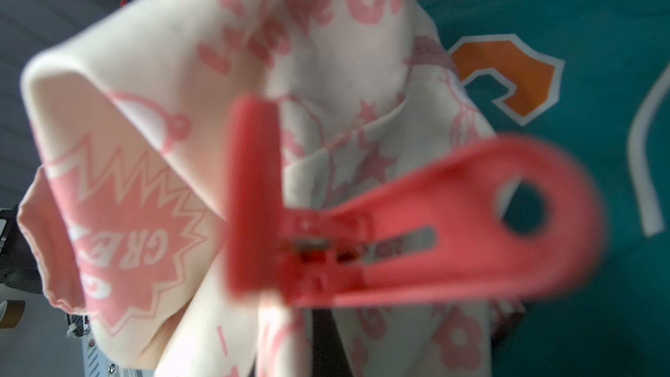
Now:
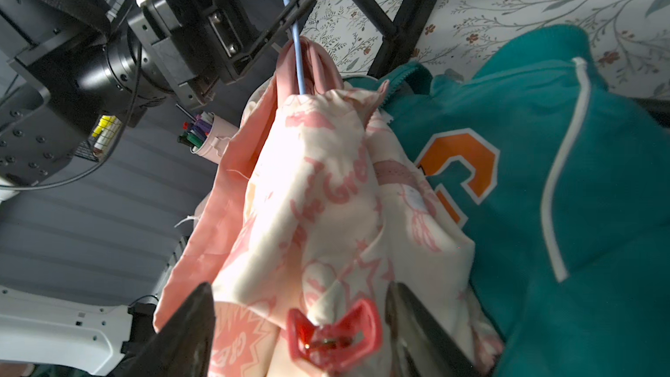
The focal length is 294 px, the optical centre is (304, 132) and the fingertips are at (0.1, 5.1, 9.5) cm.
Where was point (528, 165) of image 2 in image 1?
[613, 80]
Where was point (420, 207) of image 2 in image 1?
[468, 101]
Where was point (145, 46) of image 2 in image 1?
out of view
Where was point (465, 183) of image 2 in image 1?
[499, 100]
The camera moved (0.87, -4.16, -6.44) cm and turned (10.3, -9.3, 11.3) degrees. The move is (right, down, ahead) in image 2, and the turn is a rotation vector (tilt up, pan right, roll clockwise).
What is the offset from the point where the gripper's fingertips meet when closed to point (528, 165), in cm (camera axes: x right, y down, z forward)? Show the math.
Match in image 1: (613, 80)
Lens distortion: small
Corrected for the turn = (613, 80) rotated by (-10.3, 9.3, -11.3) degrees = (703, 53)
Disparity in x = 703 − 528 = 175 px
Pixels from centre = 703 − 304 = 399 px
Depth = (focal length × move right − pixels from centre × move ahead) / disparity = (294 × 0.87 − 399 × (-6.44)) / 175 = (255.78 − (-2569.56)) / 175 = 2825.34 / 175 = 16.1 cm
Right of the camera = (x − centre x) × depth / focal length = (528 − 304) × 16.1 / 294 = 12.3 cm
Down from the camera = (y − centre y) × depth / focal length = (165 − 132) × 16.1 / 294 = 1.8 cm
From the fingertips = (right, down, depth) − fingertips = (12.3, 1.8, 16.1) − (0.1, 5.1, 9.5) = (12.2, -3.3, 6.6) cm
Between the fingers? no
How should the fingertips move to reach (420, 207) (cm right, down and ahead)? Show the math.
Match in image 1: (468, 101)
Lens distortion: small
Corrected for the turn = (468, 101) rotated by (-10.3, 9.3, -11.3) degrees = (529, 114)
Disparity in x = 529 − 420 = 109 px
Pixels from centre = 529 − 304 = 225 px
Depth = (focal length × move right − pixels from centre × move ahead) / disparity = (294 × 0.87 − 225 × (-6.44)) / 109 = (255.78 − (-1449)) / 109 = 1704.78 / 109 = 15.6 cm
Right of the camera ≈ 6.2 cm
Down from the camera ≈ 3.7 cm
From the fingertips = (right, down, depth) − fingertips = (6.2, 3.7, 15.6) − (0.1, 5.1, 9.5) = (6.1, -1.4, 6.1) cm
Between the fingers? no
